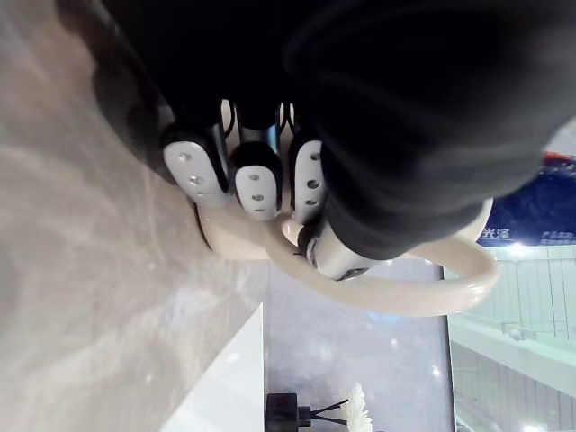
point x=146, y=378 depth: 107 mm
point x=15, y=337 depth: 59 mm
point x=85, y=265 depth: 77 mm
point x=74, y=285 depth: 73 mm
